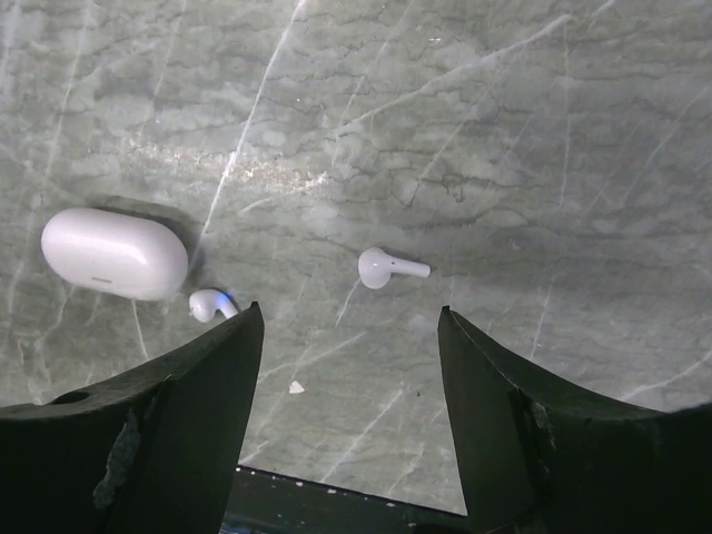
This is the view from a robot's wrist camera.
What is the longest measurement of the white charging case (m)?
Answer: 0.066
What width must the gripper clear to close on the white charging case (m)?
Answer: 0.037
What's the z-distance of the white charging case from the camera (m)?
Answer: 0.191
